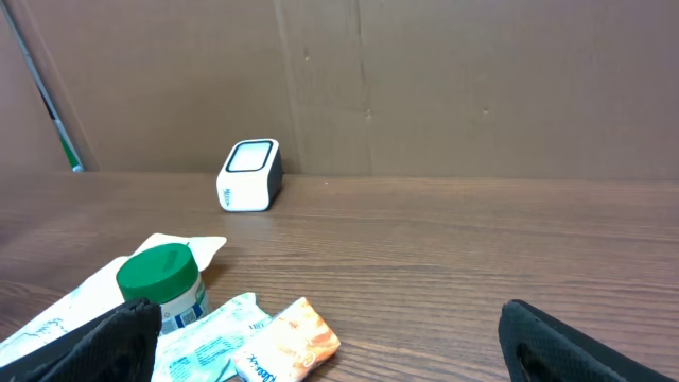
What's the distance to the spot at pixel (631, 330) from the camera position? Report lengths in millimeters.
approx. 289 mm
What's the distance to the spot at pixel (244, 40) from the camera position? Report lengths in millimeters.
approx. 626 mm
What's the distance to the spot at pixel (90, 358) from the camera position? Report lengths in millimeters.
approx. 67 mm
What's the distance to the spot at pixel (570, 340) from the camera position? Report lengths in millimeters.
approx. 71 mm
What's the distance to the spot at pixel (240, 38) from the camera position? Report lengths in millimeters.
approx. 627 mm
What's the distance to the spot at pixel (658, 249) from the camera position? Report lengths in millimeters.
approx. 374 mm
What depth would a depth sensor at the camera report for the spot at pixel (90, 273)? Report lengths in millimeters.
approx. 467 mm
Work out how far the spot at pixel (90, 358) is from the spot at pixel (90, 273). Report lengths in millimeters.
approx. 500 mm
